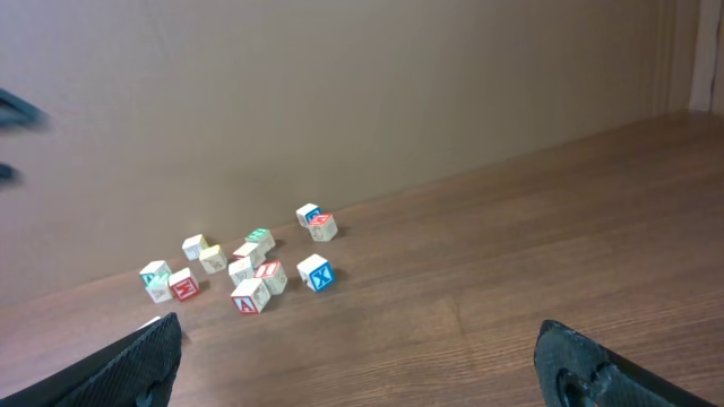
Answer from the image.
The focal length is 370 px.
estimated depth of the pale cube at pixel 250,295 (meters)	0.425
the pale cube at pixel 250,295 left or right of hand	left
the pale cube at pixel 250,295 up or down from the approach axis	down
